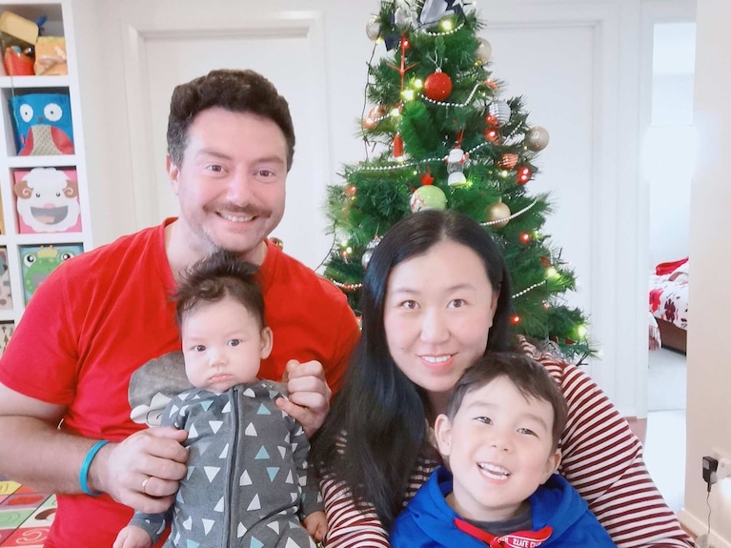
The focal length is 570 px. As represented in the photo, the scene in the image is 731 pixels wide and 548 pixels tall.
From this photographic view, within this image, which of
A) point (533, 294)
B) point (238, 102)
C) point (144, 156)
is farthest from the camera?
point (144, 156)

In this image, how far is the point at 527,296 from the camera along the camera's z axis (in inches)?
74.5

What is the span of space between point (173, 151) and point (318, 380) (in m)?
0.62

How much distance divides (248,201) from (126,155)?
2.34 meters

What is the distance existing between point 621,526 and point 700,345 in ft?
5.01

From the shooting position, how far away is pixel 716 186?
7.15 feet

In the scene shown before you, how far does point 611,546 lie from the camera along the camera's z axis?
1.01m

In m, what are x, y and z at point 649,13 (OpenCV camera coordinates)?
(1.63, -1.50, 3.31)

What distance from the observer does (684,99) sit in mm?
7017

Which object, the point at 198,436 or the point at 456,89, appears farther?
the point at 456,89

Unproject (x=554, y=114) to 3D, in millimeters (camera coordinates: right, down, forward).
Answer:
(1119, -945, 3407)

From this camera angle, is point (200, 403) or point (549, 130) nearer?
point (200, 403)

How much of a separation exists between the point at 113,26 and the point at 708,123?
2955 mm

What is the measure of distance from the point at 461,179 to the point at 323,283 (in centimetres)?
60

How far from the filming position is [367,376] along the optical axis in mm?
1236

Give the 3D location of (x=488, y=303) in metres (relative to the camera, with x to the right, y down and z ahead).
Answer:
(0.24, 0.06, 1.14)

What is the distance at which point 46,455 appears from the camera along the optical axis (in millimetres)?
1192

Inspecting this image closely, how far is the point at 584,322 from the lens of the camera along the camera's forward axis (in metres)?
2.08

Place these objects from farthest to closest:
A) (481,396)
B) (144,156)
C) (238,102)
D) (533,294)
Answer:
(144,156) > (533,294) > (238,102) > (481,396)

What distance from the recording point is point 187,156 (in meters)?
1.25

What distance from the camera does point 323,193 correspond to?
3.34 m

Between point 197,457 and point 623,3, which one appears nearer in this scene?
point 197,457

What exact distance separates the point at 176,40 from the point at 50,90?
0.73 m
